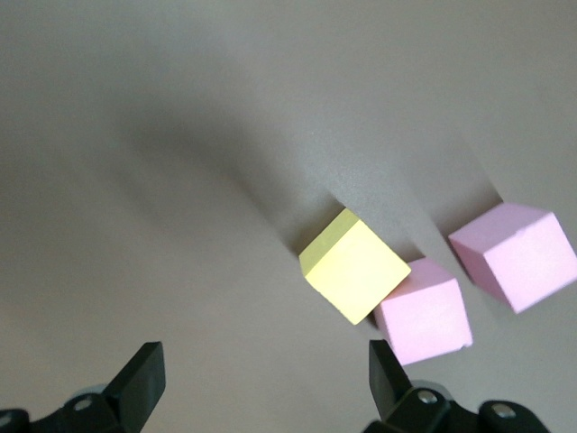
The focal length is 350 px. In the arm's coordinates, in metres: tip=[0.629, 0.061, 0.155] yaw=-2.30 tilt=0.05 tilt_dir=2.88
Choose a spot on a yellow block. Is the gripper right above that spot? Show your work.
Yellow block: pixel (347, 263)
Where the gripper would land: (273, 254)
Gap right in the picture ~ 0.058 m
Gap up in the picture ~ 0.005 m, ignoring height (the point only appears below the landing spot because of the viewpoint)
Picture right, in the arm's axes = (cos(yaw), sin(yaw)) = (cos(-2.30), sin(-2.30)) = (-0.666, -0.746)
Picture up, in the arm's axes = (-sin(yaw), cos(yaw)) = (0.746, -0.666)
Move = gap right * picture right + gap up * picture up = 0.058 * (-0.666, -0.746) + 0.005 * (0.746, -0.666) = (-0.035, -0.047) m
New position = tip + move = (0.629, 0.061) + (-0.035, -0.047) = (0.594, 0.014) m
Length of the move = sqrt((-0.035)**2 + (-0.047)**2) = 0.059 m
Lined up (within 0.02 m)? 0.059 >= 0.02, so no
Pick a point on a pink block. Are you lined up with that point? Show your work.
Pink block: pixel (516, 252)
Where the gripper would land: (273, 254)
Gap right in the picture ~ 0.188 m
Gap up in the picture ~ 0.015 m
Picture right, in the arm's axes = (cos(yaw), sin(yaw)) = (cos(-2.30), sin(-2.30)) = (-0.666, -0.746)
Picture up, in the arm's axes = (-sin(yaw), cos(yaw)) = (0.746, -0.666)
Move = gap right * picture right + gap up * picture up = 0.188 * (-0.666, -0.746) + 0.015 * (0.746, -0.666) = (-0.114, -0.150) m
New position = tip + move = (0.629, 0.061) + (-0.114, -0.150) = (0.515, -0.089) m
Length of the move = sqrt((-0.114)**2 + (-0.150)**2) = 0.188 m
Lined up (within 0.02 m)? 0.188 >= 0.02, so no
